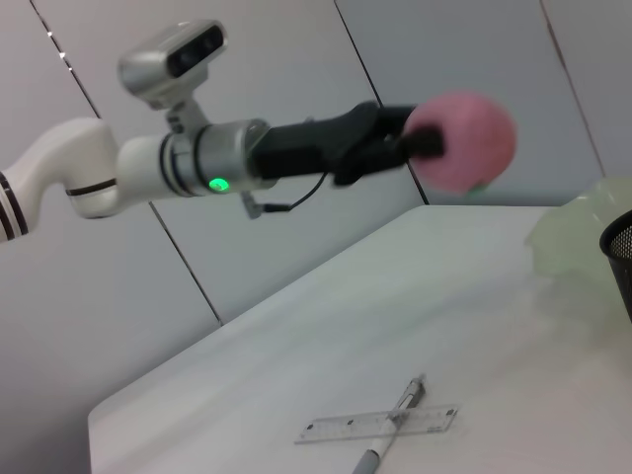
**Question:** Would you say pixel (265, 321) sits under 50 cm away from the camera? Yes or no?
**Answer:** No

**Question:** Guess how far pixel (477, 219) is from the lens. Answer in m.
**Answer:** 0.812

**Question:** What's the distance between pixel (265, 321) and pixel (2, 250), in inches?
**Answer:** 13.9

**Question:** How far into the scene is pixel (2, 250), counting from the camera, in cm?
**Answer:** 78.7

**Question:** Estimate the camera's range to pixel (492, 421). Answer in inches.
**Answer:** 16.4

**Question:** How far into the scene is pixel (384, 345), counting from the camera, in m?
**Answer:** 0.596

